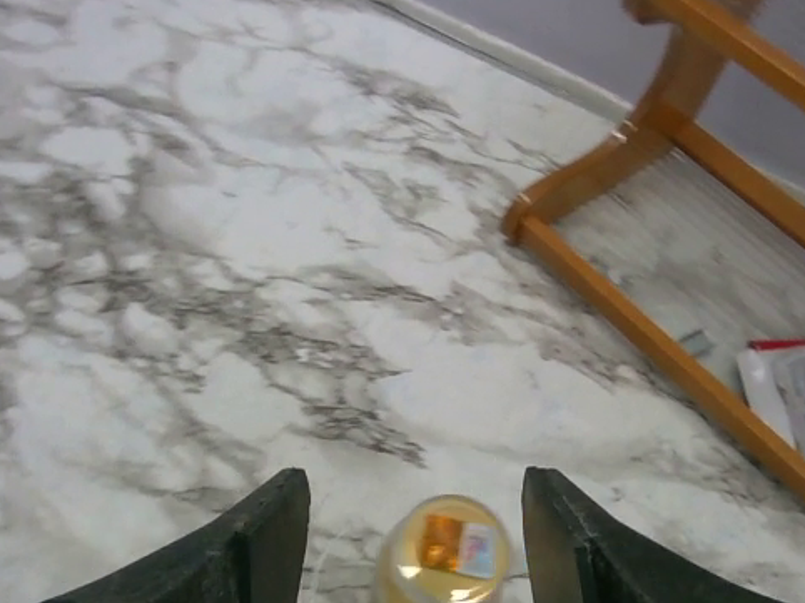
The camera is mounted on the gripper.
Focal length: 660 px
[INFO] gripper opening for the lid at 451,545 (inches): 1.5
